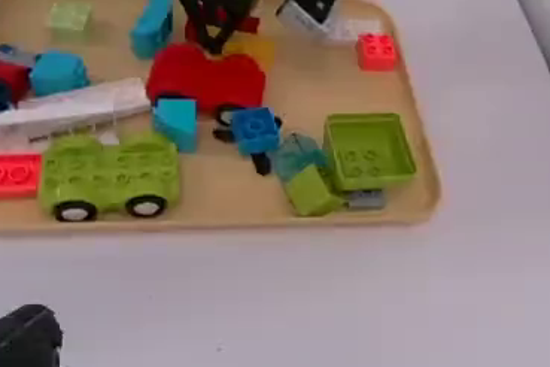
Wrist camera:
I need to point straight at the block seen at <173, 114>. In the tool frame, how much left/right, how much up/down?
Left: 5.1 in, then down: 4.8 in

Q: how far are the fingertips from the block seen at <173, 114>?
Around 15.2 in

